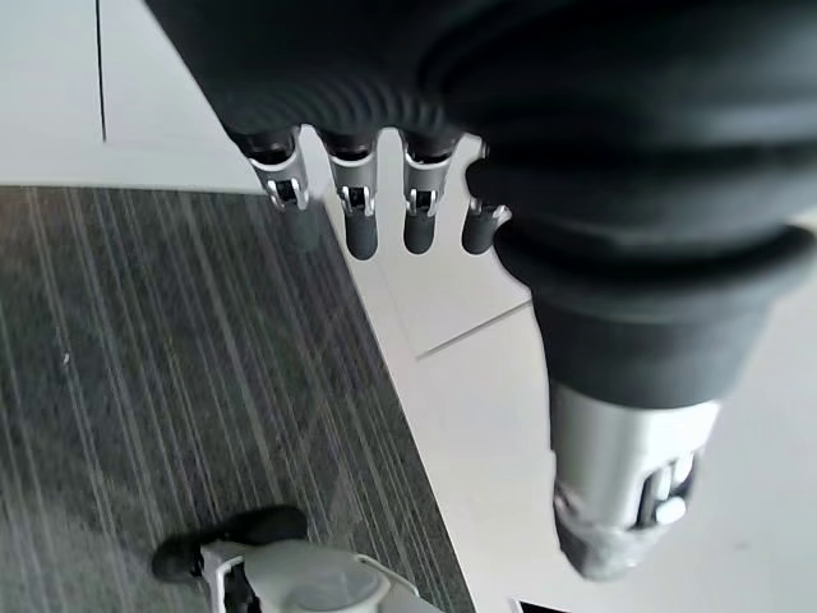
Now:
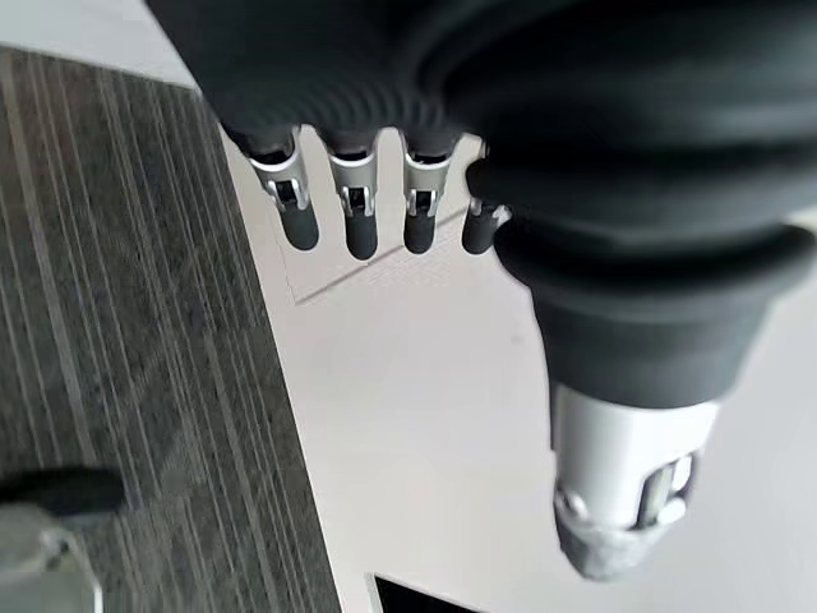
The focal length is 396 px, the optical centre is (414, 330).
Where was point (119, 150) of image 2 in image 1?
[269, 254]
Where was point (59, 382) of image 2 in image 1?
[253, 445]
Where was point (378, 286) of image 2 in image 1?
[495, 340]
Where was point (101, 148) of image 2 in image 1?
[257, 256]
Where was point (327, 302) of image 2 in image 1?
[445, 356]
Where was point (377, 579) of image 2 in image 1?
[522, 603]
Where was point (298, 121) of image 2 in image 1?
on the gripper
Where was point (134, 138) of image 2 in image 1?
[278, 243]
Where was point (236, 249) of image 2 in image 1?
[358, 318]
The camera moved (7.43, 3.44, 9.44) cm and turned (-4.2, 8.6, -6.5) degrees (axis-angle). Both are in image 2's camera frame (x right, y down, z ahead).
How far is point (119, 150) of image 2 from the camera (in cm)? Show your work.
In image 1: (269, 254)
Lens distortion: small
Corrected for the turn = (269, 254) rotated by (4.2, -8.6, 6.5) degrees = (206, 196)
Shift in x = 206 − 119 = 87 px
Pixels from centre = 206 − 414 = -208 px
Depth = (focal length × move right − pixels from centre × move ahead) / shift = (396 × 7.43 − (-208) × 9.44) / 87 = (2942.28 − (-1963.52)) / 87 = 4905.8 / 87 = 56.4 cm
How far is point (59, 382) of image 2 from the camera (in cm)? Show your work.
In image 1: (253, 445)
Lens distortion: small
Corrected for the turn = (253, 445) rotated by (4.2, -8.6, 6.5) degrees = (171, 398)
Shift in x = 171 − 59 = 112 px
Pixels from centre = 171 − 414 = -243 px
Depth = (focal length × move right − pixels from centre × move ahead) / shift = (396 × 7.43 − (-243) × 9.44) / 112 = (2942.28 − (-2293.92)) / 112 = 5236.2 / 112 = 46.8 cm
